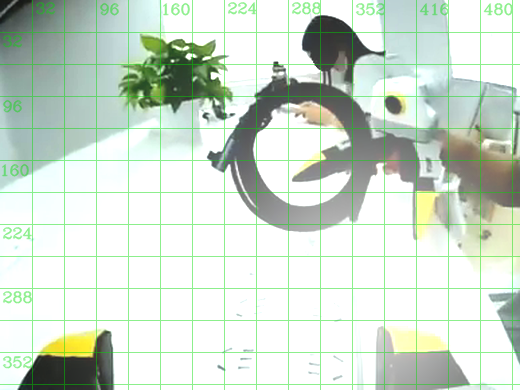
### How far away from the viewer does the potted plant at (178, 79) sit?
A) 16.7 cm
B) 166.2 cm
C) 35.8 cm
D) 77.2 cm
D)

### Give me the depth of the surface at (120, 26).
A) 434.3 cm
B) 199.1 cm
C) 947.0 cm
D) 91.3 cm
B)

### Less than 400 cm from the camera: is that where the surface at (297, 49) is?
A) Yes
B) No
A)

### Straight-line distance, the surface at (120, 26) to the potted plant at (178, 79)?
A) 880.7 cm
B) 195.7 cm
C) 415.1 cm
B)

